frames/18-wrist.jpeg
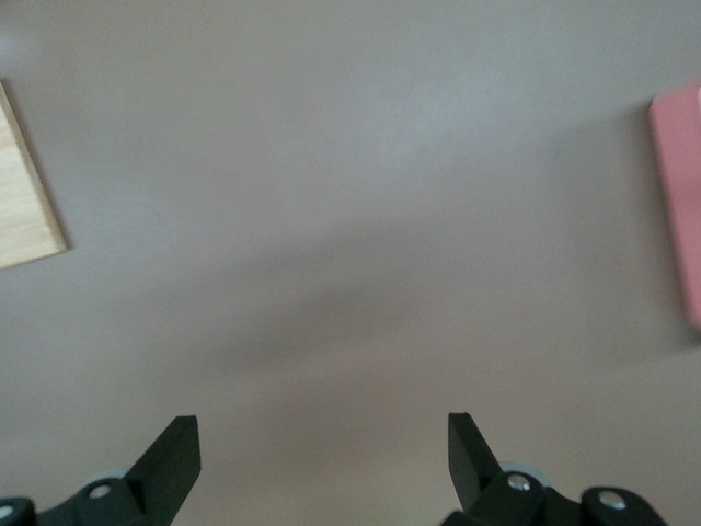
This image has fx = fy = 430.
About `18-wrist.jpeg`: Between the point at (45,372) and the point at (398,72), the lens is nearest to the point at (398,72).
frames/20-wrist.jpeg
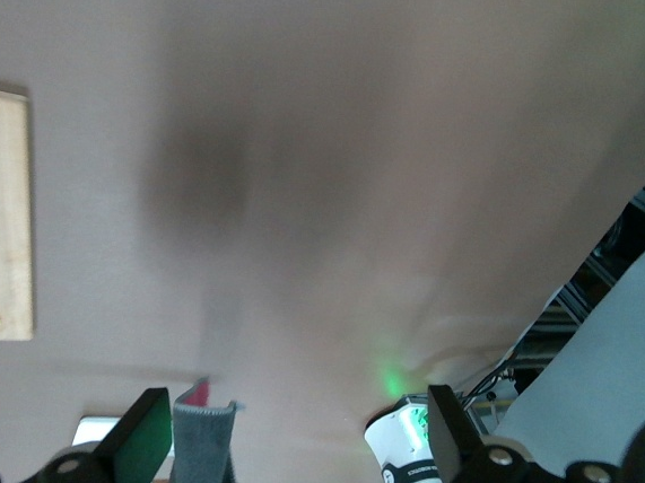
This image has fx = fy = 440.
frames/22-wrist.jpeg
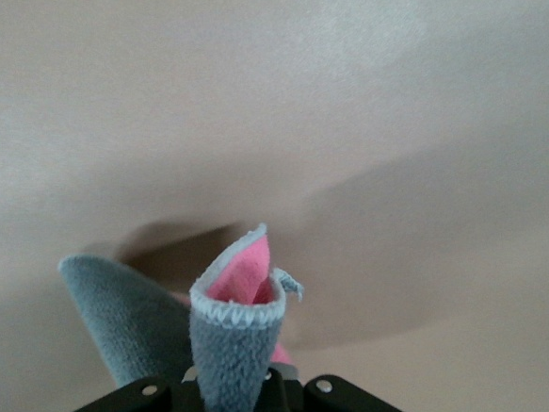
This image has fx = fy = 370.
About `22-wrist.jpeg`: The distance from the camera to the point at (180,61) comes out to 235 mm.
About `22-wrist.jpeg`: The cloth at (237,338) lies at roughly 85 mm from the camera.
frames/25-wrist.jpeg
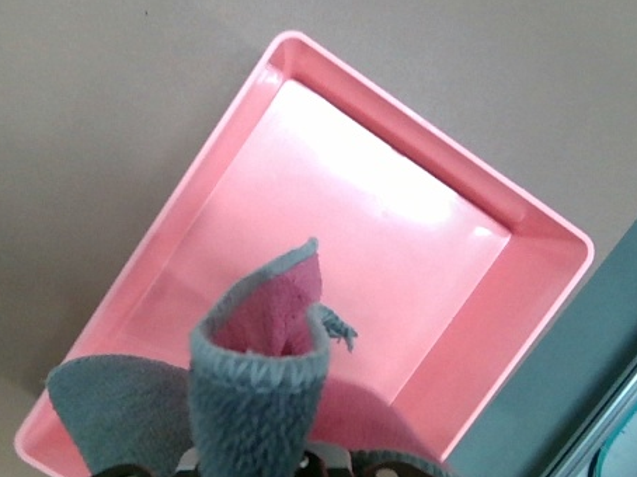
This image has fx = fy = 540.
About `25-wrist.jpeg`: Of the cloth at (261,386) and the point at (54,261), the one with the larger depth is the point at (54,261).
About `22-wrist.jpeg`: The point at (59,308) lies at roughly 270 mm from the camera.
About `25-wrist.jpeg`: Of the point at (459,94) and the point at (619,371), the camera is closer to the point at (459,94).
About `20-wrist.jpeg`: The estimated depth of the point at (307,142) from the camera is 498 mm.
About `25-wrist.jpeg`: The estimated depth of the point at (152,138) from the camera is 416 mm.
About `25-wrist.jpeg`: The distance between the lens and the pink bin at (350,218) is 428 mm.
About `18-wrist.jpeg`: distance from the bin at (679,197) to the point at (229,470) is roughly 729 mm
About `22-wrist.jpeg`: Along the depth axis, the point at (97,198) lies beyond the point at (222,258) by 129 mm.
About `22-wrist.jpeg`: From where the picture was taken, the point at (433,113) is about 253 mm away.
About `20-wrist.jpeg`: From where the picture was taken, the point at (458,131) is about 533 mm away.
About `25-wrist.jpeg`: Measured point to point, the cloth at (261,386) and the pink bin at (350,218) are 345 mm apart.
